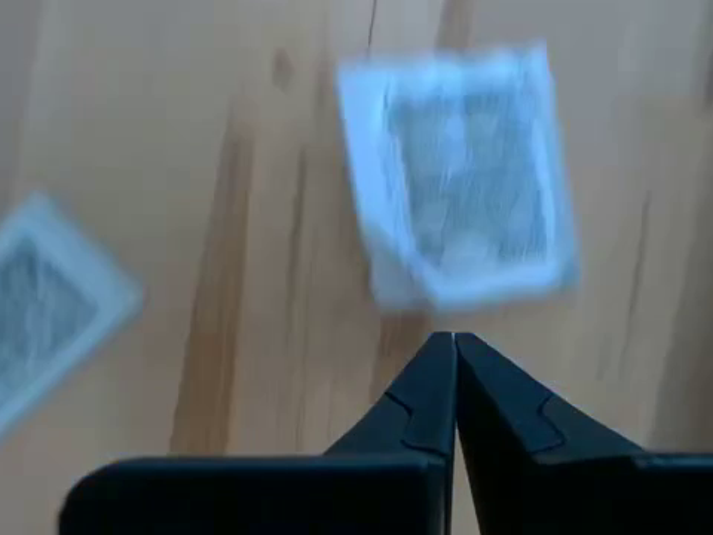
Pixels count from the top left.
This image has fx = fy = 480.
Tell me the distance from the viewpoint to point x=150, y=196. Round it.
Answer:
~5 inches
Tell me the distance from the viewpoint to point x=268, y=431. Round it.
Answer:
~5 inches
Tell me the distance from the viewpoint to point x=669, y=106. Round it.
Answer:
~4 inches
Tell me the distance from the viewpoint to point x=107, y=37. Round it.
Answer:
~4 inches
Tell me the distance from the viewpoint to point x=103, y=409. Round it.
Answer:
~5 inches
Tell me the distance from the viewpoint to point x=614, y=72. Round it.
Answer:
~4 inches
